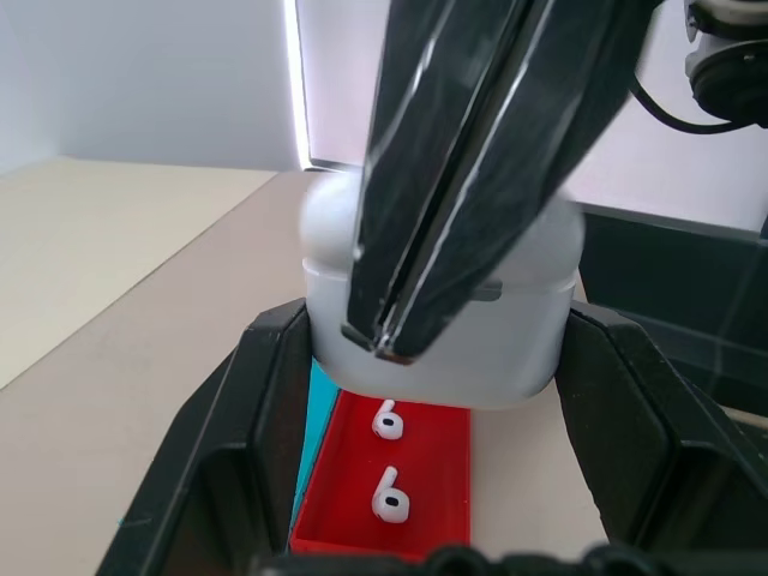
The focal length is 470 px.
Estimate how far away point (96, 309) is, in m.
0.37
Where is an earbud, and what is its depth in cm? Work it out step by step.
Pixel: (390, 503)
Endpoints: (390, 466), (390, 522)
Size in pixels = 522 - 466 = 56 px
Real size ~ 2.7 cm
Distance = focal length * real size / size in pixels = 470 * 2.7 / 56 = 22.7 cm
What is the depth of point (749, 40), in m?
0.22
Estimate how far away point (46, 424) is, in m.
0.27
